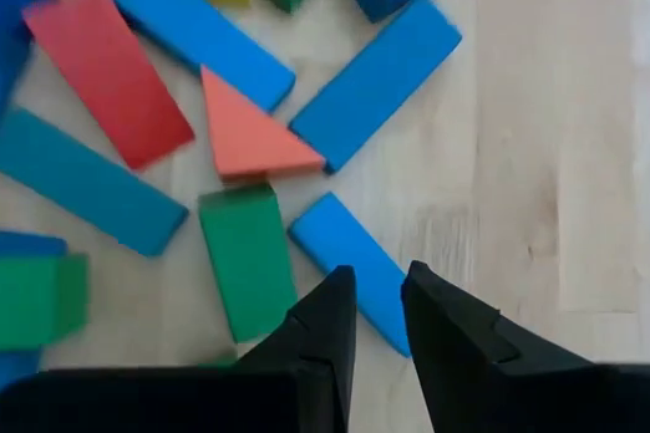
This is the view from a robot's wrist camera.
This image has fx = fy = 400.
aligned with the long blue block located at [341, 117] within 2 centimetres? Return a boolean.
false
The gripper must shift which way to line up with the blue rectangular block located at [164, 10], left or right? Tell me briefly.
Left, that's it.
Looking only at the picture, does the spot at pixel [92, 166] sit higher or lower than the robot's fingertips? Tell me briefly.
The spot at pixel [92, 166] is higher in the picture.
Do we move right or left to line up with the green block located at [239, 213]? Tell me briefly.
Pretty sure it's left.
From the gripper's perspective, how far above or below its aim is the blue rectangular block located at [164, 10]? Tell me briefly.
Estimate: 7.4 centimetres up.
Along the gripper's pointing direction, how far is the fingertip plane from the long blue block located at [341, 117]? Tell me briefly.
Approx. 7.9 centimetres.
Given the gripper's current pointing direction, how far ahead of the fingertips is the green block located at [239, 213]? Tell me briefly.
4.6 centimetres ahead.
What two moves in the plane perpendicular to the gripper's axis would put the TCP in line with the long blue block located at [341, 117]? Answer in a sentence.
It's 1.0 centimetres left and 3.3 centimetres up in the gripper's frame.
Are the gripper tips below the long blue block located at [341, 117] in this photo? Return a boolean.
True.
